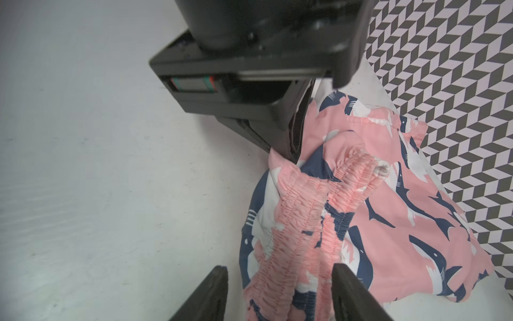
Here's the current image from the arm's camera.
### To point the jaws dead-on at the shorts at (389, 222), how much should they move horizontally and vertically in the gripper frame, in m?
It's 0.14 m to the right and 0.06 m down in the gripper's frame.

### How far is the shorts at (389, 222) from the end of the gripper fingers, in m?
My estimate: 0.18 m.

